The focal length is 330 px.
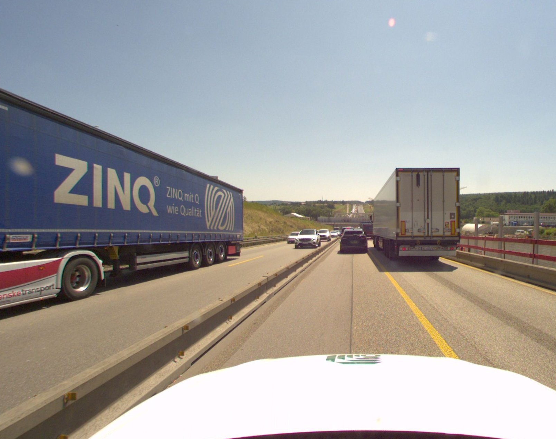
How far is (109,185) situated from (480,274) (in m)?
11.1

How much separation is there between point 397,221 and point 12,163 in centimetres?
1079

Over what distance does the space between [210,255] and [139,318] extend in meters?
9.22

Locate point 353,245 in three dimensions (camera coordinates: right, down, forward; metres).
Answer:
(4.83, 1.61, 20.25)

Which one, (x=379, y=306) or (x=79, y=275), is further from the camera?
(x=79, y=275)

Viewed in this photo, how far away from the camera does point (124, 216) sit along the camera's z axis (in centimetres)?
1016

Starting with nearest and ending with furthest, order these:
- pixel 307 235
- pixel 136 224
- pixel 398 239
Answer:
pixel 136 224
pixel 398 239
pixel 307 235

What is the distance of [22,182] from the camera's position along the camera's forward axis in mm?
7438

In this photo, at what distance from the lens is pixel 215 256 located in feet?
53.2

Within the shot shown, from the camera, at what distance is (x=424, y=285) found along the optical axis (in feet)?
27.0

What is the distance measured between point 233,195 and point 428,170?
10.2m

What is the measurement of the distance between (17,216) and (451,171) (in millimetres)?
12551

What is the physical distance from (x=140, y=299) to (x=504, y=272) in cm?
1021

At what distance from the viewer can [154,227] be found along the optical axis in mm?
11474

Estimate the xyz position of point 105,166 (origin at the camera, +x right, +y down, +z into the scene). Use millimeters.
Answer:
(-4095, -1279, 9456)

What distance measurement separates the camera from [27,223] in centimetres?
747

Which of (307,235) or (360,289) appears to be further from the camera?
(307,235)

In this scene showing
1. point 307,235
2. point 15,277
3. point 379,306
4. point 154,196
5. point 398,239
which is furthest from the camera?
point 307,235

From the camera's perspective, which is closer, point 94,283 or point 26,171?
point 26,171

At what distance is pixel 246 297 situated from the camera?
20.6ft

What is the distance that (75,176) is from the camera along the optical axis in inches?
339

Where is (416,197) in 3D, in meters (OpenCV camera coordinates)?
(5.48, -0.87, 12.32)

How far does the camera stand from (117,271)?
32.4 feet
